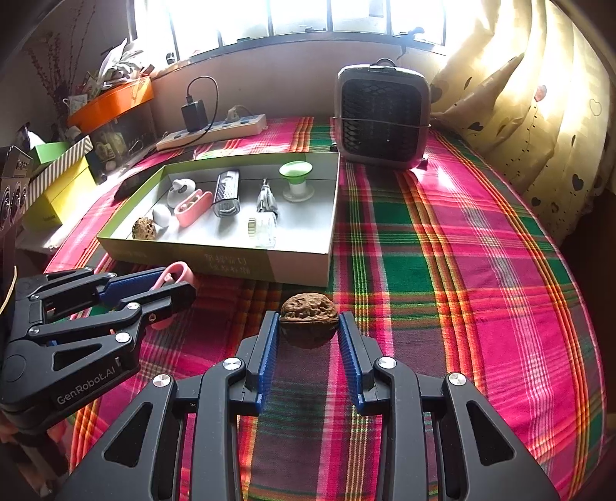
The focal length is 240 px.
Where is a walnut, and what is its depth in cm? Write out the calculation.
Pixel: (308, 317)
Edge pixels: (279, 320), (338, 320)
Apparent size = 338 - 279 = 59 px
Physical size ≈ 2.8 cm
Depth = focal length * physical size / apparent size = 240 * 2.8 / 59 = 11.4 cm
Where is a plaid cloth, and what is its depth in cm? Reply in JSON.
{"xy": [446, 270], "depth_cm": 16.6}
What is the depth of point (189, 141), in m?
0.41
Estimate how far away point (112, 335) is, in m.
0.07
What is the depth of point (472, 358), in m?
0.12
